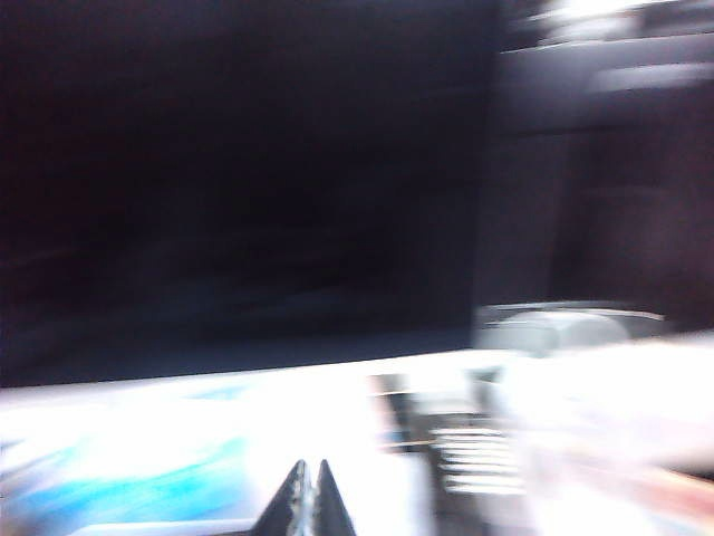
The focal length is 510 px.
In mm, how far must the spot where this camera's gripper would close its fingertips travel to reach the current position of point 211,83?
370

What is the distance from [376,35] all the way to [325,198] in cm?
13.6

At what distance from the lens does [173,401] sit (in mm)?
640

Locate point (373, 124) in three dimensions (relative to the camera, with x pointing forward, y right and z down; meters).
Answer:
(0.421, 0.008, -0.118)

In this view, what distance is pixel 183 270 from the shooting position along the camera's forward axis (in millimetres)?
468

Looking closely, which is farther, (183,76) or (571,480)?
(571,480)

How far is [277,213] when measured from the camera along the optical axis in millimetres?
447

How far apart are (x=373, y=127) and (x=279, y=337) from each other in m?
0.23

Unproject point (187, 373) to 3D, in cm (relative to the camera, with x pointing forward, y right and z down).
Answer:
(52.0, -17.9, 10.9)

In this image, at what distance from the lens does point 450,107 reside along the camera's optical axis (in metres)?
0.42

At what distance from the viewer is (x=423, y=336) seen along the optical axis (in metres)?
0.52

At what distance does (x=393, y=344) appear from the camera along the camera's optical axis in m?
0.52

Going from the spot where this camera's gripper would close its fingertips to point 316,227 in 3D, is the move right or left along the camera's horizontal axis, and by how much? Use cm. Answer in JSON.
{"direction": "left", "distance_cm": 3.3}

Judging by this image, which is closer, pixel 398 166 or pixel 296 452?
pixel 398 166

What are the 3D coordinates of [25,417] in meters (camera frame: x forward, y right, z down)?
(0.724, -0.482, 0.214)

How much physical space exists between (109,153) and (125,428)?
345mm

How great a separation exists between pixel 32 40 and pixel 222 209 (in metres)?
0.18

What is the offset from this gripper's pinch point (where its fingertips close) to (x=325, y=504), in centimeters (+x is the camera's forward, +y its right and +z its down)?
(-1.3, 0.3, 0.1)

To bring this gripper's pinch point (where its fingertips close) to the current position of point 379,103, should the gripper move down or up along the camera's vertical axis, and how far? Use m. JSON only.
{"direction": "up", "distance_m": 0.170}

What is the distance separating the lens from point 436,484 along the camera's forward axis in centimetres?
58.8

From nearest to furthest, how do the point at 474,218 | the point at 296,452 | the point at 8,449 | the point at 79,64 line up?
the point at 79,64 → the point at 474,218 → the point at 296,452 → the point at 8,449

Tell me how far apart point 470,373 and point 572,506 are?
221 mm

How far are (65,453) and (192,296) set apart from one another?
10.46 inches

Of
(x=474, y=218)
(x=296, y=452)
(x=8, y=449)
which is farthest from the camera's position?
(x=8, y=449)

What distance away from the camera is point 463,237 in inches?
18.70

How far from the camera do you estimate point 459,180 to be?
450 mm

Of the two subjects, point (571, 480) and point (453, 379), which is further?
point (453, 379)
